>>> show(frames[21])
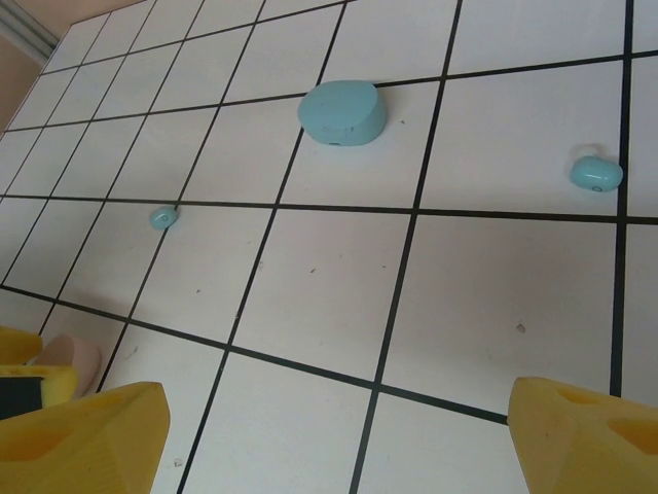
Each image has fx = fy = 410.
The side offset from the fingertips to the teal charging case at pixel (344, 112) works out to 0.7 centimetres to the right.
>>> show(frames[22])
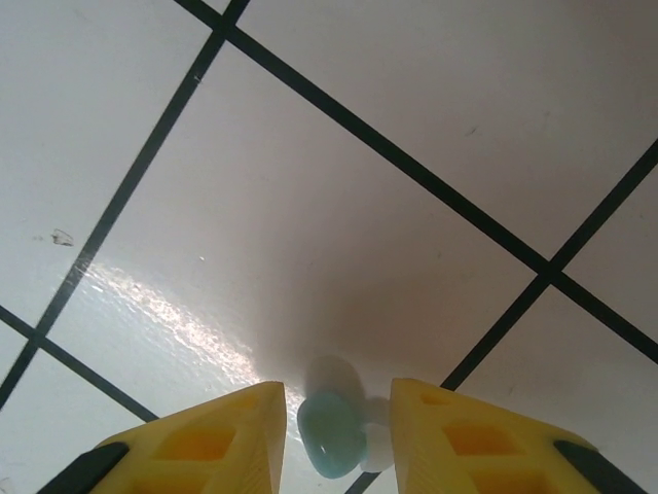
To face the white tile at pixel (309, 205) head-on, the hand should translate 0.7 centimetres to the left and 3.7 centimetres up.
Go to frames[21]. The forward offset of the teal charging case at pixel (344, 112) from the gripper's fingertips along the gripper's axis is 20.4 centimetres.
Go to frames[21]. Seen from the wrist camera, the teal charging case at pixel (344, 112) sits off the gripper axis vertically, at 3.6 centimetres up.
